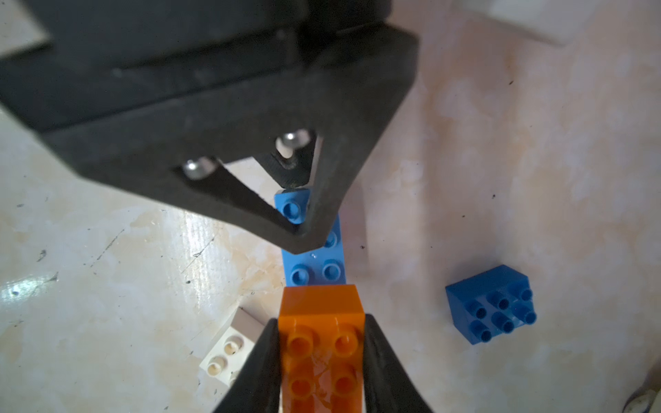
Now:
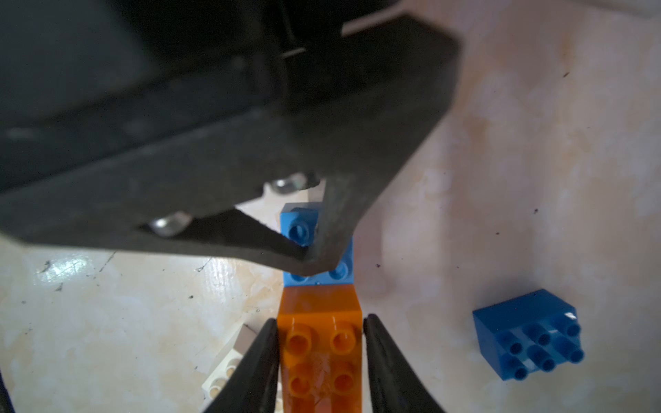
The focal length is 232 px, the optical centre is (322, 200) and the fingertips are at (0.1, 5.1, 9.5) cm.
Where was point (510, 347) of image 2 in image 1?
[476, 313]
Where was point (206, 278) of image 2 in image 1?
[203, 263]
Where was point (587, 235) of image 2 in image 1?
[536, 216]
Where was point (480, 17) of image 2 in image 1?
[442, 34]
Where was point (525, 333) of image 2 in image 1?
[488, 301]
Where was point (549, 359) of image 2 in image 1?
[509, 322]
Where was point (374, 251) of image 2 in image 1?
[359, 234]
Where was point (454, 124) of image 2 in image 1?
[425, 121]
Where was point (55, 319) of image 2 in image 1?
[48, 310]
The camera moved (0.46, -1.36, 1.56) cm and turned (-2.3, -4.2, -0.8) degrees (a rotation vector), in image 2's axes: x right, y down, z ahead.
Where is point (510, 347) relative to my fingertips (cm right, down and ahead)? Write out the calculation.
Same point in image 1: (476, 313)
Lens distortion: small
With the camera's turn undone = (476, 313) rotated by (2.3, 4.2, 0.8) degrees = (497, 310)
Parallax in y = 310 − 347 = -37 px
Pixels from centre = 310 − 200 = 110 px
Depth = (focal length × move down − pixels from centre × move ahead) / parallax = (232 × (-1.36) − 110 × 1.56) / (-37) = (-315.52 − 171.6) / (-37) = -487.12 / (-37) = 13.2 cm
Right of the camera ≈ 10.7 cm
Down from the camera ≈ 7.9 cm
Offset = (right, down, depth) − fingertips = (10.7, 7.9, 13.2) − (0.1, 5.1, 9.5) = (10.6, 2.8, 3.7) cm
Is that point where the fingertips would close? no
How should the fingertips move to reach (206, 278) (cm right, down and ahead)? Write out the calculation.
Same point in image 1: (203, 263)
Lens distortion: small
With the camera's turn undone = (203, 263) rotated by (2.3, 4.2, 0.8) degrees = (224, 250)
Parallax in y = 250 − 278 = -28 px
Pixels from centre = 250 − 200 = 50 px
Depth = (focal length × move down − pixels from centre × move ahead) / parallax = (232 × (-1.36) − 50 × 1.56) / (-28) = (-315.52 − 78) / (-28) = -393.52 / (-28) = 14.1 cm
Right of the camera ≈ -7.1 cm
Down from the camera ≈ 4.5 cm
Offset = (right, down, depth) − fingertips = (-7.1, 4.5, 14.1) − (0.1, 5.1, 9.5) = (-7.2, -0.6, 4.6) cm
Is that point where the fingertips would close? no
